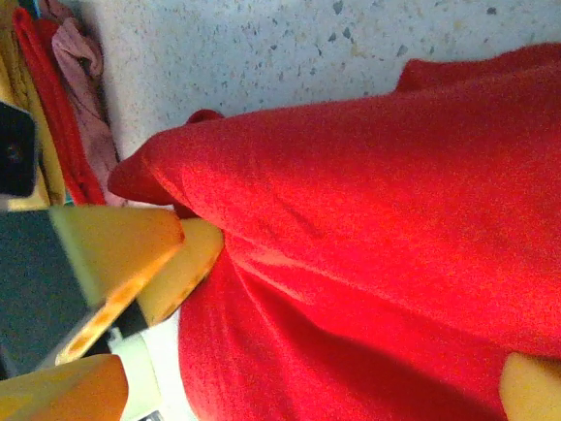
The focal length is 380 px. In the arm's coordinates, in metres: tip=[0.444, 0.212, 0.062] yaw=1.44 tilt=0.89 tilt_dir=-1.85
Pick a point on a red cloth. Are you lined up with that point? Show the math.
Red cloth: pixel (420, 231)
Where the gripper would land if it went straight down: (413, 316)
Error right in the picture ~ 0.011 m
Error up in the picture ~ 0.034 m
Picture right, in the arm's axes = (cos(yaw), sin(yaw)) = (cos(1.44), sin(1.44)) = (0.130, 0.991)
Picture up, in the arm's axes = (-sin(yaw), cos(yaw)) = (-0.991, 0.130)
Move = error right * picture right + error up * picture up = 0.011 * (0.130, 0.991) + 0.034 * (-0.991, 0.130) = (-0.032, 0.015) m
New position = tip + move = (0.444, 0.212) + (-0.032, 0.015) = (0.412, 0.227) m
Distance to move = sqrt((-0.032)**2 + 0.015**2) = 0.035 m
Lined up (within 0.02 m)? 0.035 >= 0.02, so no
